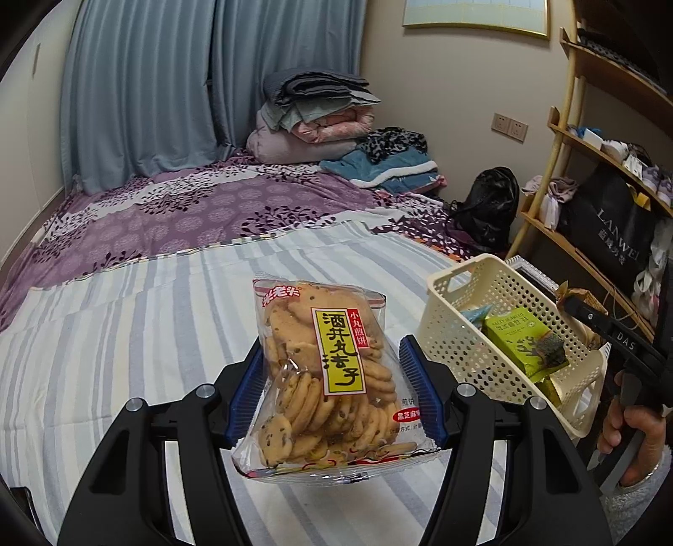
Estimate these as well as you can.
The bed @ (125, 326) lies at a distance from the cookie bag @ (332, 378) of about 16.8 in.
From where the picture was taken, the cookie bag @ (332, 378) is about 3.3 in away.
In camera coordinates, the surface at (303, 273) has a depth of 19.2 in.
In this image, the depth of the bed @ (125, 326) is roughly 12.7 in.
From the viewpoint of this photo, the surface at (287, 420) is 3.0 in away.
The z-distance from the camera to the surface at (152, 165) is 42.0 in.
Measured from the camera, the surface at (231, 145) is 49.2 in away.
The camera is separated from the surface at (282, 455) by 2.7 in.
